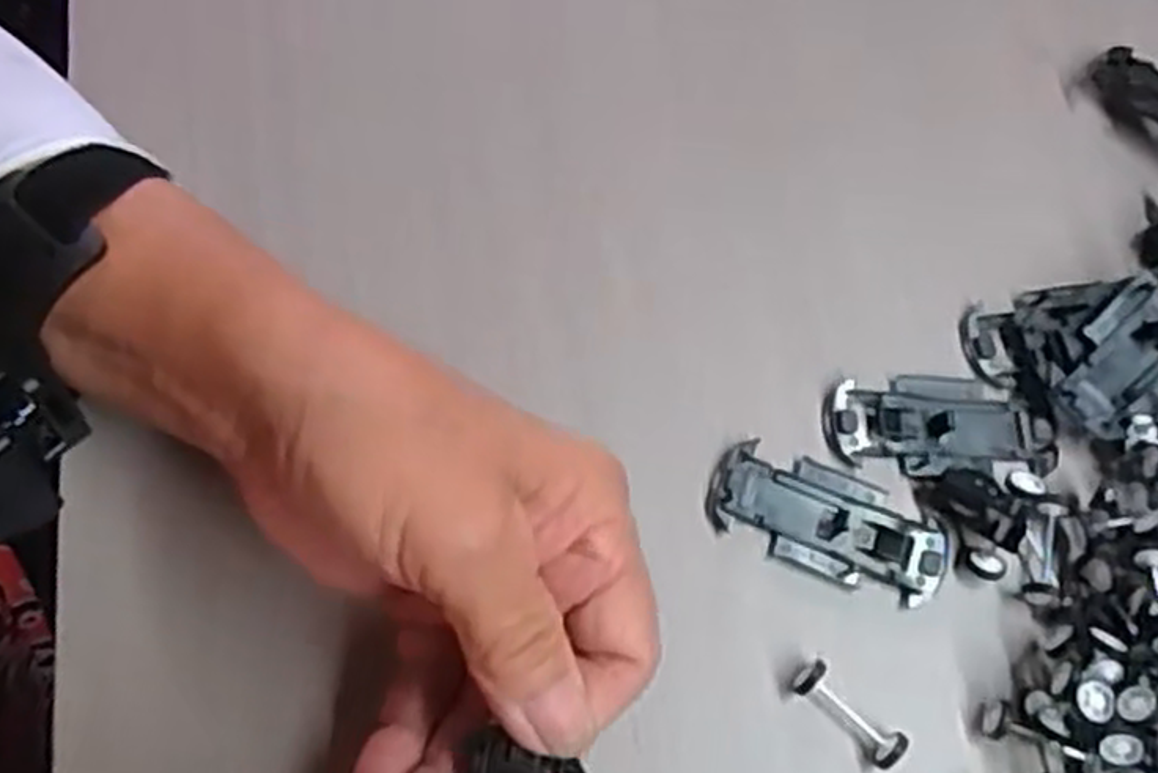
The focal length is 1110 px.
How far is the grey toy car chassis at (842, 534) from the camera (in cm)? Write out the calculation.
Edges: (711, 475), (949, 572)
Real size ≈ 7.2 cm
Size in the image = sqrt((949 - 711)^2 + (572 - 475)^2) = 257 px
Distance from the camera = focal length * real size / size in the image = 1110 * 7.2 / 257 = 31.1 cm
